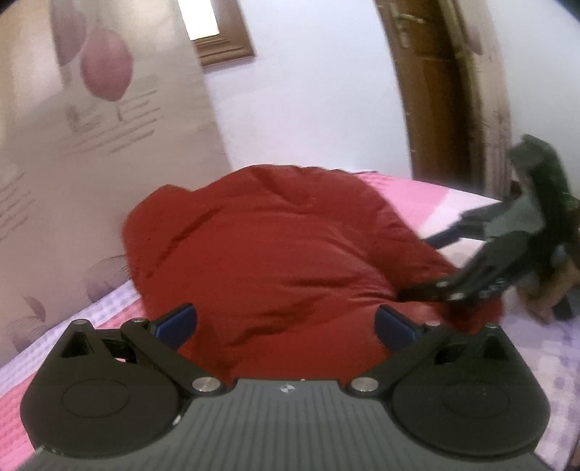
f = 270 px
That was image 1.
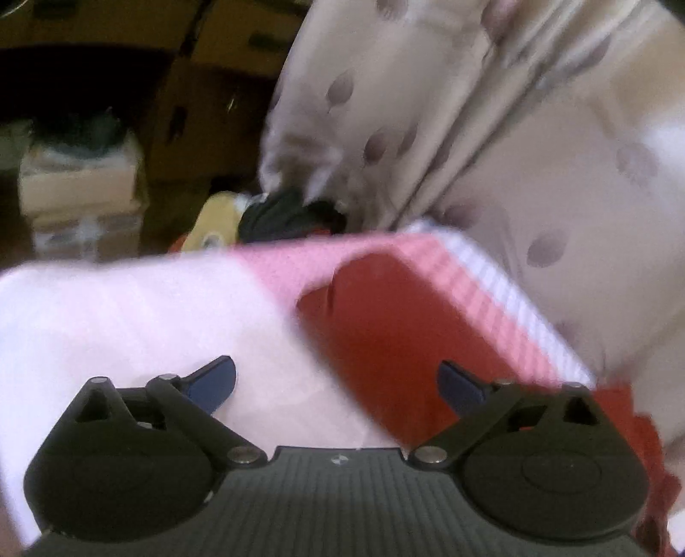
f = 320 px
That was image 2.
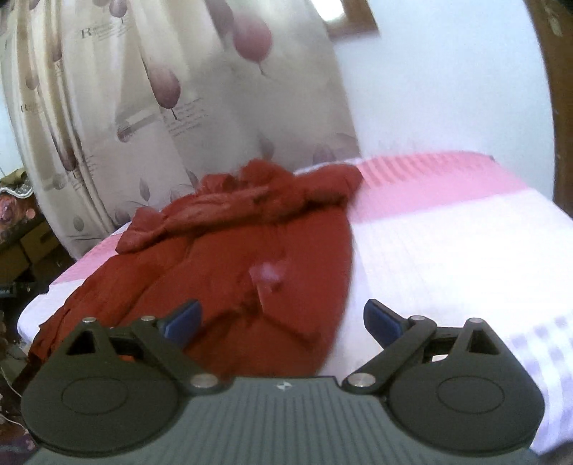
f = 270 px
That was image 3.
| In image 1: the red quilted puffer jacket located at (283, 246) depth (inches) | 8.8 |
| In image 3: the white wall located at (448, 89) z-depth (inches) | 19.7 |
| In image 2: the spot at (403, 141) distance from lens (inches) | 20.2 |
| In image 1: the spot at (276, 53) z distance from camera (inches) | 19.6 |
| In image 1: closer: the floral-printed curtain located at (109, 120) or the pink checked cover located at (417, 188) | floral-printed curtain |
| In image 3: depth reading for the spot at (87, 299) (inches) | 11.8 |
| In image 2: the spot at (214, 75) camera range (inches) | 21.1 |
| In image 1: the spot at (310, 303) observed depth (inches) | 7.2 |
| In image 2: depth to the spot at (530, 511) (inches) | 1.6 |
